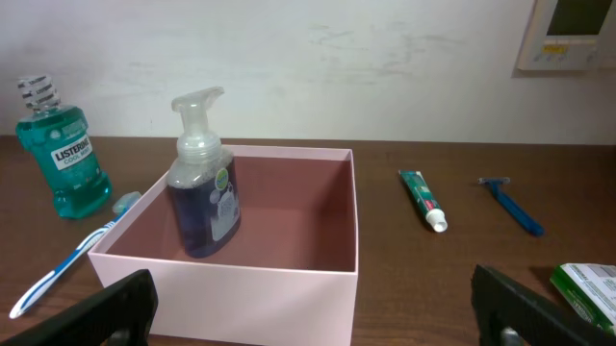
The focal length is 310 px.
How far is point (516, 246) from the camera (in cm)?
35.7
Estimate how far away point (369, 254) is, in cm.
34.9
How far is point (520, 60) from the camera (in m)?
0.529
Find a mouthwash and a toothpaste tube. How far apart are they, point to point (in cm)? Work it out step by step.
Mouthwash: at (52, 135), depth ~ 36.0 cm
Toothpaste tube: at (426, 202), depth ~ 40.0 cm
Gap across the image ~ 45.8 cm
Depth gap = 40.0 - 36.0 = 4.0 cm
Total distance = sqrt(gap across the image**2 + depth gap**2) = sqrt(45.8**2 + 4.0**2) = 46.0 cm
